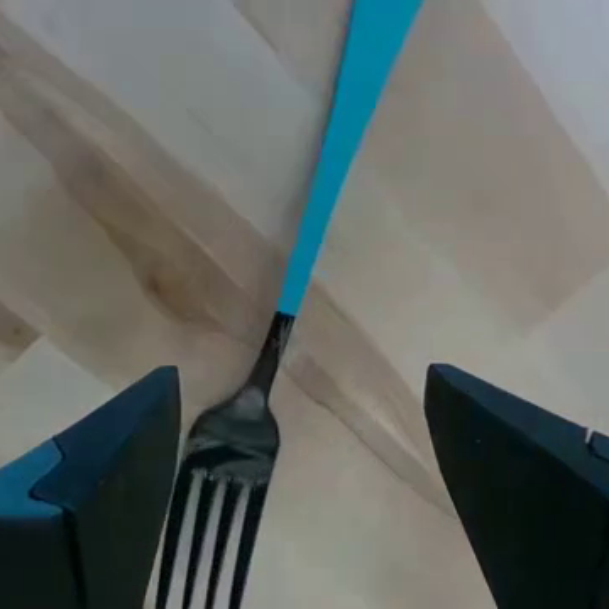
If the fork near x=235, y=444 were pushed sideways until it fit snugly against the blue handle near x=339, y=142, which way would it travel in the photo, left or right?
Right
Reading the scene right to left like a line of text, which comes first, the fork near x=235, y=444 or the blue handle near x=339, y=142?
The blue handle
